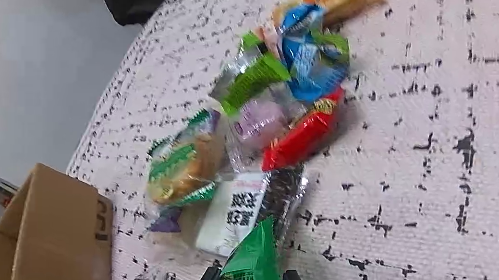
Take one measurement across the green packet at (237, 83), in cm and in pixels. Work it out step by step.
Actual size ≈ 5.2 cm
Edges: (218, 101), (271, 53)
Size in the image = √((271 − 218)² + (101 − 53)²) = 72 px
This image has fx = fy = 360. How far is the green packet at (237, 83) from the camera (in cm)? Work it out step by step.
Distance = focal length × actual size / size in the image = 360 × 5.2 / 72 = 26.0 cm
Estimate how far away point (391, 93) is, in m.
0.194
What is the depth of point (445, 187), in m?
0.150
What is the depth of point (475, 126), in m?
0.151
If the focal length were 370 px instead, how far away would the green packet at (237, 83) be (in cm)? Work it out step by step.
Distance = focal length × actual size / size in the image = 370 × 5.2 / 72 = 26.7 cm
